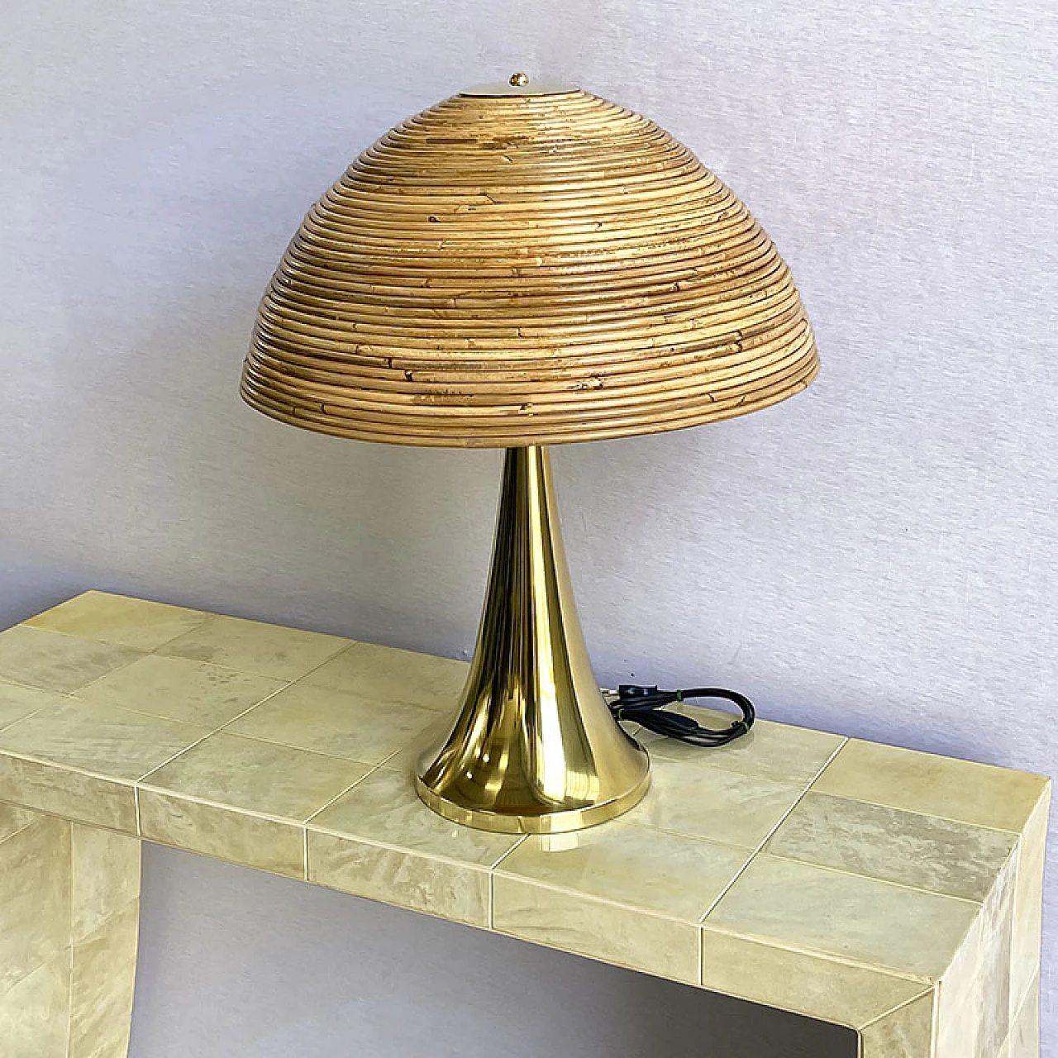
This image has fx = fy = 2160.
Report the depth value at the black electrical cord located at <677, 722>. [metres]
Looking through the camera, the black electrical cord located at <677, 722> is about 2.046 m away.
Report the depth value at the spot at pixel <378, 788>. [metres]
Looking through the camera, the spot at pixel <378, 788> is about 1.965 m away.
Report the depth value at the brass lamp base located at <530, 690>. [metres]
Looking through the camera, the brass lamp base located at <530, 690> is about 1.885 m away.
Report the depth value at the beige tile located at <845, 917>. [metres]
Looking through the camera, the beige tile located at <845, 917> is about 1.757 m away.
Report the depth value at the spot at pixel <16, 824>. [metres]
Looking through the camera, the spot at pixel <16, 824> is about 2.329 m away.
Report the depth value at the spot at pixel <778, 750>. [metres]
Looking through the camera, the spot at pixel <778, 750> is about 2.038 m away.
